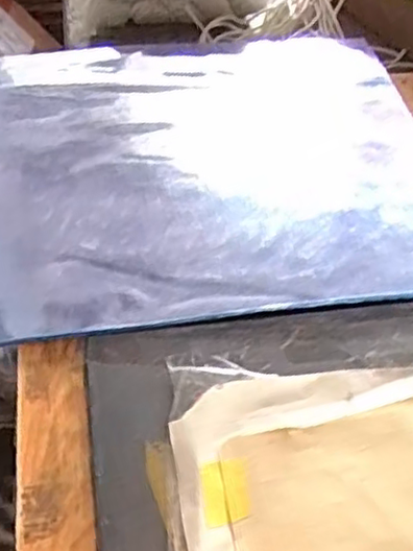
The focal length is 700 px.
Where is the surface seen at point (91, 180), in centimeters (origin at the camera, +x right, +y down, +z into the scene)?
(-7.4, -6.2, 45.5)

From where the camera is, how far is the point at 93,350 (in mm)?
378

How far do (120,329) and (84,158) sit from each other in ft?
0.47

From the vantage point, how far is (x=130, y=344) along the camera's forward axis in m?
0.38

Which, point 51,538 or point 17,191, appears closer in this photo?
point 51,538

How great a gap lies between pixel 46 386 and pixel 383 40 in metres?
0.44

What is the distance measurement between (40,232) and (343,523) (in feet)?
0.80

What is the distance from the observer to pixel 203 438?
34.1 centimetres

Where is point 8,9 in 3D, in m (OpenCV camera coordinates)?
(-0.393, -0.527, 1.402)

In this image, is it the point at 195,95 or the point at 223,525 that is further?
the point at 195,95

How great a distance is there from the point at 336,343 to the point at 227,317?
0.201ft

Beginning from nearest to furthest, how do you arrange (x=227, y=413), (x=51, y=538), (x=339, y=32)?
(x=51, y=538) < (x=227, y=413) < (x=339, y=32)

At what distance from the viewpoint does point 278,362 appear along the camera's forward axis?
0.38 m

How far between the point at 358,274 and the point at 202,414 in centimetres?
12.9

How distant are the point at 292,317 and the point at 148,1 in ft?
1.19

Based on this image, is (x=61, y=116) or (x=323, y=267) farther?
(x=61, y=116)

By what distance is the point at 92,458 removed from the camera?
33.9cm

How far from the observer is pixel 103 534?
0.32 m

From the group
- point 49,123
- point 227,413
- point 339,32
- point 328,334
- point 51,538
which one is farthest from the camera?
point 339,32

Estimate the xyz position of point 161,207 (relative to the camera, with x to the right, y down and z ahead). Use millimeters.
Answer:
(-28, -43, 442)

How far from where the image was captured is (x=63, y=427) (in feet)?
1.15

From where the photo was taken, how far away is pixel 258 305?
0.40m

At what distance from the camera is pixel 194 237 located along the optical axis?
428 millimetres
